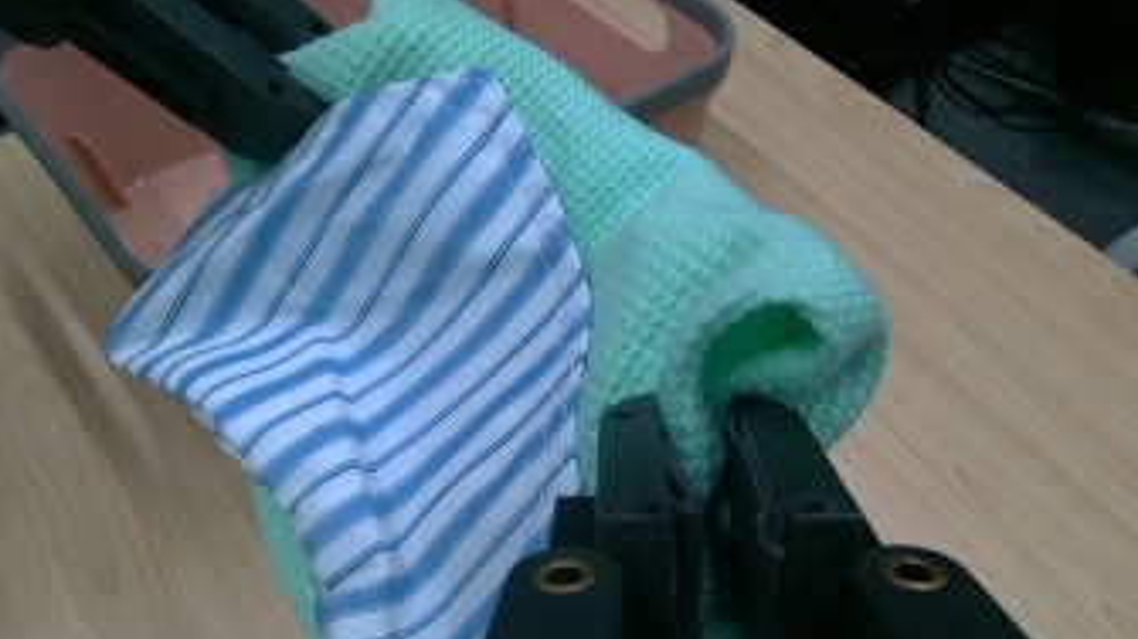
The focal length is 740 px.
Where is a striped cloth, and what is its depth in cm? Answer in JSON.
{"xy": [358, 321], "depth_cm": 14.1}
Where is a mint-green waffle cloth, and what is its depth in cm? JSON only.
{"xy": [738, 311], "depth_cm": 9.6}
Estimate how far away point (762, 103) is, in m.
0.455
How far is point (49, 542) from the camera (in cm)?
26.6
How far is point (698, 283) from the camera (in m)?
0.107
